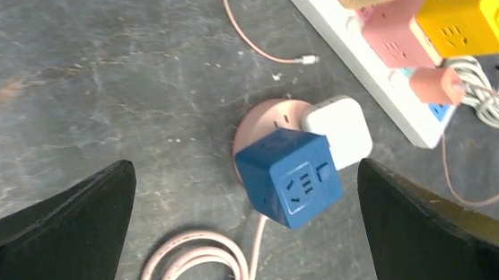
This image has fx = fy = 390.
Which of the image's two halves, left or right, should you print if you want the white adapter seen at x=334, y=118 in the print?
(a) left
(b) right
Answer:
b
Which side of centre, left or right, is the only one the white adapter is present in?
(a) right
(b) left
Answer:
a
